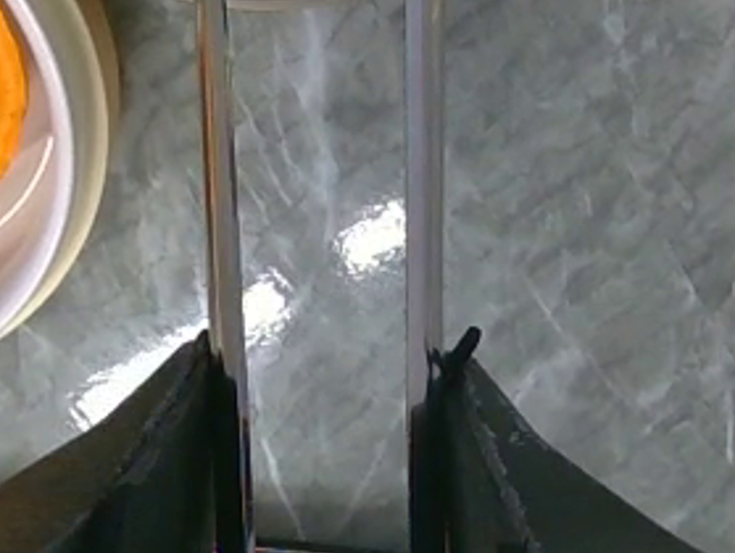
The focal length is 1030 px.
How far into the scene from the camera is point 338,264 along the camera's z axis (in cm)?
27.0

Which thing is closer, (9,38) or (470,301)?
(9,38)

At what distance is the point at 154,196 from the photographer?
0.846 ft

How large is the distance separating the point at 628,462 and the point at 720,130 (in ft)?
0.330

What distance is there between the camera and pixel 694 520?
1.030 ft

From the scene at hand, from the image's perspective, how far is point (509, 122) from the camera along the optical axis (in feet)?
0.850

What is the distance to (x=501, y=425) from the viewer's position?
0.366ft

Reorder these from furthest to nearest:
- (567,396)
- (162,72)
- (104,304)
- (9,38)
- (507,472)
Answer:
(567,396) > (104,304) > (162,72) > (9,38) > (507,472)

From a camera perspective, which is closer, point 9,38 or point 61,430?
point 9,38

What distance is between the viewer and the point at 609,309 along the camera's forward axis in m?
0.283

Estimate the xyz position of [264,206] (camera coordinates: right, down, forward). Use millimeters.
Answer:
(-26, -18, 262)

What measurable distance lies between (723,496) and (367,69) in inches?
6.69

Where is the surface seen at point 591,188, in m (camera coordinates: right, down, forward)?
(0.059, -0.023, 0.268)

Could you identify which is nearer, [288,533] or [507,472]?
[507,472]

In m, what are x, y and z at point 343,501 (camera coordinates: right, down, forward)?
(-0.007, 0.065, 0.298)

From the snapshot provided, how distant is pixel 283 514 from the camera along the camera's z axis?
0.978ft

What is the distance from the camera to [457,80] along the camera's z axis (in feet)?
0.831

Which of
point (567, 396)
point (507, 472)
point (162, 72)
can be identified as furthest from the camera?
point (567, 396)

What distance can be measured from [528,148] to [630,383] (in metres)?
0.077

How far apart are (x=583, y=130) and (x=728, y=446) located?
11.0cm

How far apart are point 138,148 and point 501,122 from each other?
0.090 meters

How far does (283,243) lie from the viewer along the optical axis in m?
0.266

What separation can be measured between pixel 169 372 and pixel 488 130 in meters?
0.148
